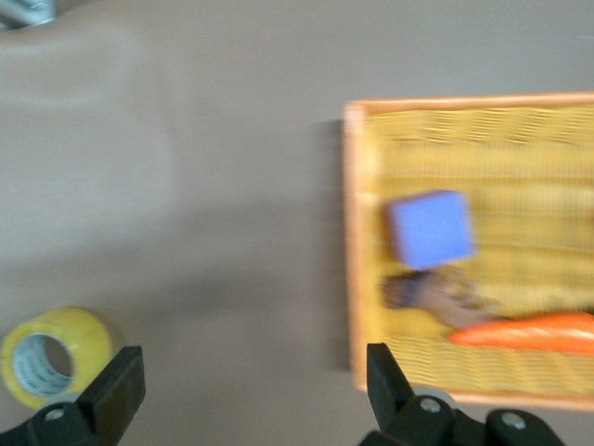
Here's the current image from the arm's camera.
The tape seen at <31, 377> right of the gripper? Return a boolean.
=> false
The yellow basket seen at <516, 151> right of the gripper? Return a boolean.
=> true
Hand frame: the tape seen at <31, 377>'s up/down offset from the tool axis? No need to be exact. Reply in plain English.
=> Roughly 16 centimetres down.
fingertips to the tape seen at <31, 377>, forward component along the gripper's axis only? No need to be exact. Reply in plain English.
=> About 25 centimetres.
